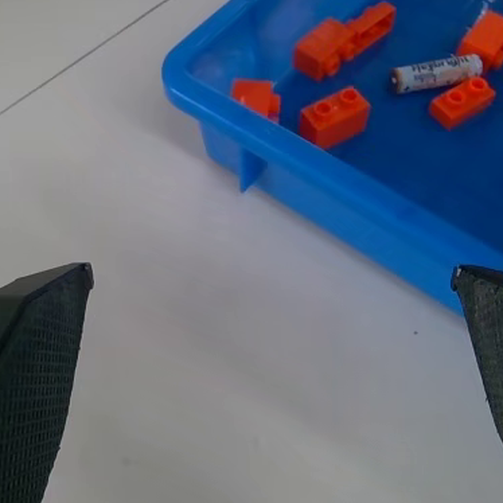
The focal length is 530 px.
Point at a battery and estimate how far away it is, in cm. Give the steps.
Pixel: (453, 70)
Opposite edges: (392, 82), (482, 64)
Size in pixels = sqrt((482 - 392)**2 + (82 - 64)**2) = 92 px
Real size ~ 4.7 cm
Distance = focal length * real size / size in pixels = 530 * 4.7 / 92 = 27.1 cm
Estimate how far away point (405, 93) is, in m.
0.272
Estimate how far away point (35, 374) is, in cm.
7.4
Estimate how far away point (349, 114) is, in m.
0.249
